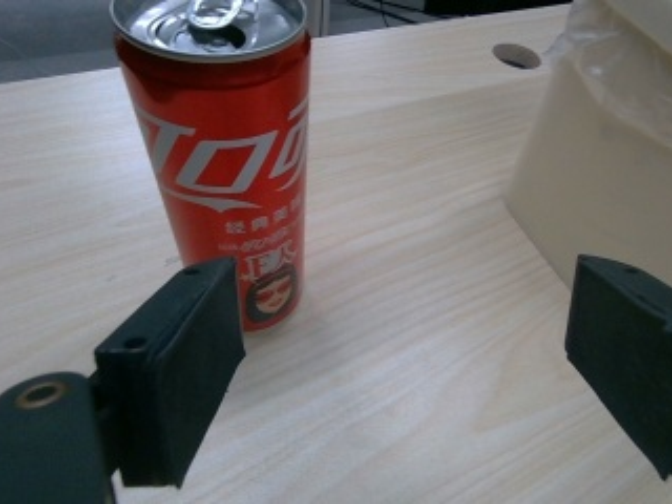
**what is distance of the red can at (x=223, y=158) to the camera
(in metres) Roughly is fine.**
Close to 0.14 metres.

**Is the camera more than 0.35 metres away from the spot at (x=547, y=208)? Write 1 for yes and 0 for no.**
0

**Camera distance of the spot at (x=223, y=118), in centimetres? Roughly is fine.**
Roughly 13 centimetres from the viewpoint.

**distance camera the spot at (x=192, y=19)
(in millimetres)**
Maybe 132 millimetres.

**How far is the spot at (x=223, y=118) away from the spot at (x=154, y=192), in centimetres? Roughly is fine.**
It comes to 18 centimetres.

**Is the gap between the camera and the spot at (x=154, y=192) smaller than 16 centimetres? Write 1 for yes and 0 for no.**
0

